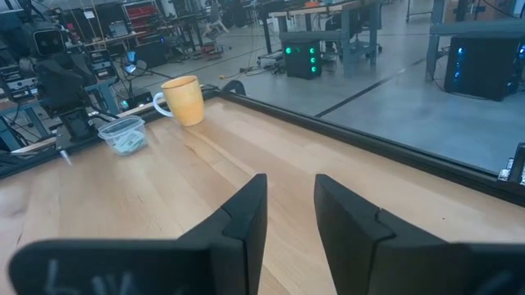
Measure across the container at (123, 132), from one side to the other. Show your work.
Real size ≈ 8.1 cm
Opposite edges: (118, 119), (129, 154)
Size in pixels = √((129 - 118)² + (154 - 119)²) = 37 px
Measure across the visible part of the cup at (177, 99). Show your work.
Real size ≈ 11.5 cm
Opposite edges: (172, 80), (184, 126)
Size in pixels = √((184 - 172)² + (126 - 80)²) = 48 px
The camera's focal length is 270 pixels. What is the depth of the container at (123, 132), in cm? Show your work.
Depth = focal length · real size / size in pixels = 270 · 8.1 / 37 = 59.1 cm
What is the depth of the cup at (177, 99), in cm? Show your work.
Depth = focal length · real size / size in pixels = 270 · 11.5 / 48 = 64.7 cm
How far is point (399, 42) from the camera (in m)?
3.741
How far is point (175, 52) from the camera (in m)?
4.244
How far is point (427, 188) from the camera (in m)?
0.330
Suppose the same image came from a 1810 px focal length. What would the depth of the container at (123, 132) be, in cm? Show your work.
Depth = focal length · real size / size in pixels = 1810 · 8.1 / 37 = 396.2 cm
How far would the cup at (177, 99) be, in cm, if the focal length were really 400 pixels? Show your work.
Depth = focal length · real size / size in pixels = 400 · 11.5 / 48 = 95.8 cm
